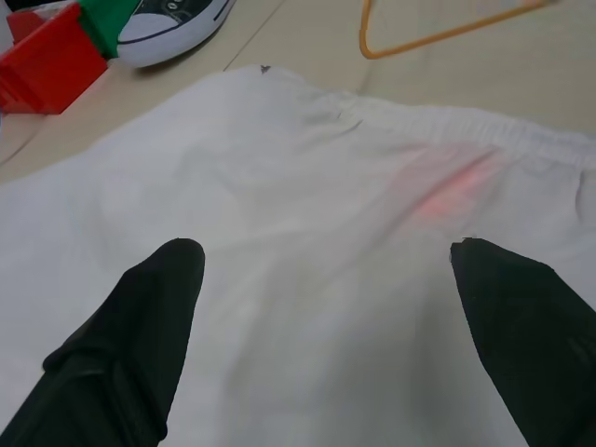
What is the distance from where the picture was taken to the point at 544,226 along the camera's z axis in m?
0.169

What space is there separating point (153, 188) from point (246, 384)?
16.0cm

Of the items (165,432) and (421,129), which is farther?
(421,129)

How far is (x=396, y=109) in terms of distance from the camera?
0.802 feet

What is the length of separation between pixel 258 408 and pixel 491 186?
0.515ft

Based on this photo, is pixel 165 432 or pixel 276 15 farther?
pixel 276 15

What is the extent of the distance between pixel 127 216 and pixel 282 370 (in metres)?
0.158

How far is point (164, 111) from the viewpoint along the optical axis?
11.91 inches

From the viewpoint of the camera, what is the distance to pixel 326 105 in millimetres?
264

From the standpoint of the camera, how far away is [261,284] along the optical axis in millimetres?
190

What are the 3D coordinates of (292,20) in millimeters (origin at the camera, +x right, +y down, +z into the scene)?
(-5, -228, 402)

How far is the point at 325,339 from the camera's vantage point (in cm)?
16.4

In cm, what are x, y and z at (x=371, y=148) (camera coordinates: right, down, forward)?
(4.5, -4.8, 22.7)

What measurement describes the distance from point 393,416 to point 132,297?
0.112 m

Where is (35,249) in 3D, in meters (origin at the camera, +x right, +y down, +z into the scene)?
(-0.185, 0.016, 0.257)

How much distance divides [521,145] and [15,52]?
18.25 inches

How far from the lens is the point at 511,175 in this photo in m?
0.191

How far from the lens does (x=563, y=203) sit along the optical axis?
0.173m

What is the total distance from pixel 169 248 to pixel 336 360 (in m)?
0.096

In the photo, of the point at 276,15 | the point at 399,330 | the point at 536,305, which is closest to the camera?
the point at 536,305

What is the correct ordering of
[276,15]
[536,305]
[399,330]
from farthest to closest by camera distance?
[276,15] → [399,330] → [536,305]

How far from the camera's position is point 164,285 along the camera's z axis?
76 millimetres

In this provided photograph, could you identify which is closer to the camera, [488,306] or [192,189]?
[488,306]
